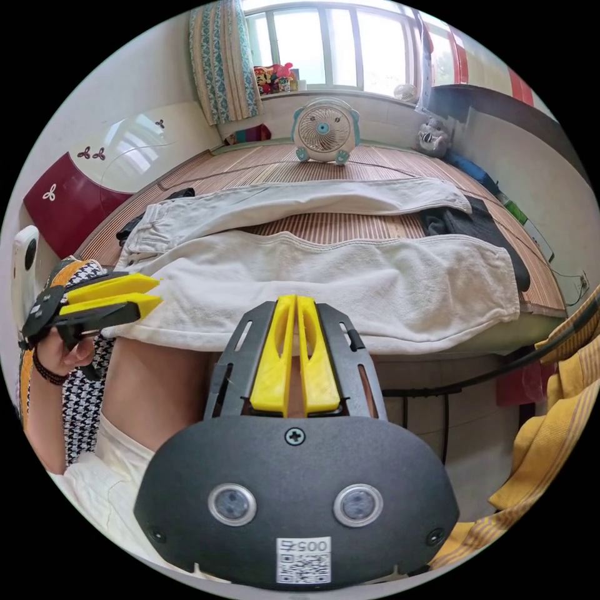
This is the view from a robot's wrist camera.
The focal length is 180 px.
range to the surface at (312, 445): 4.2 centimeters
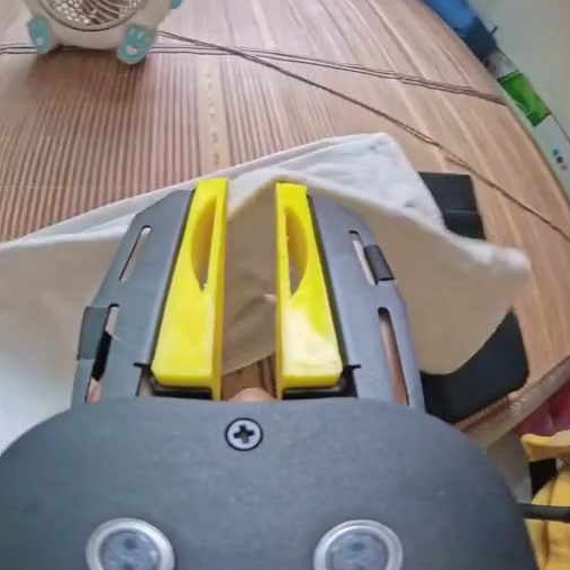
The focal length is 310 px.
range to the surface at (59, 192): 29.9 centimeters
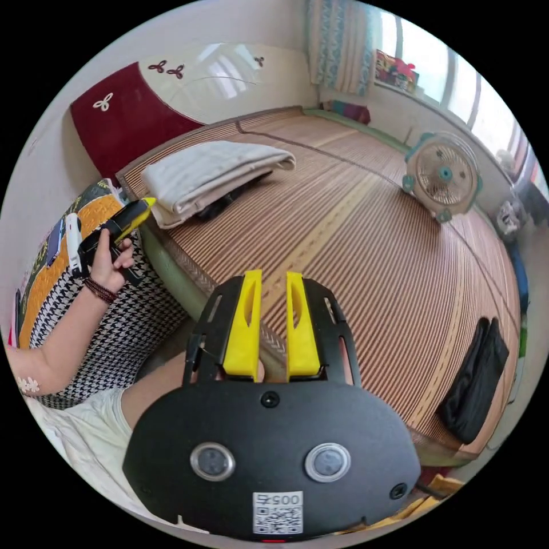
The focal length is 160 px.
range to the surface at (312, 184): 40.8 centimeters
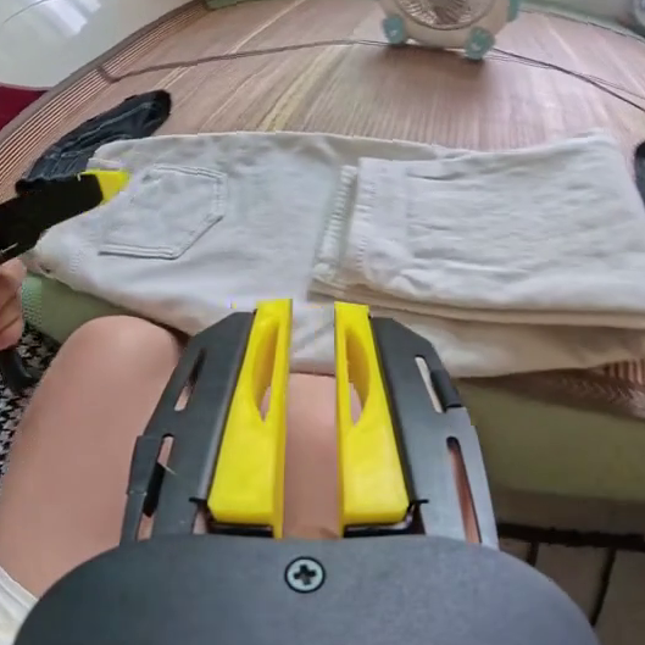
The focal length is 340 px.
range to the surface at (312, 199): 35.8 centimeters
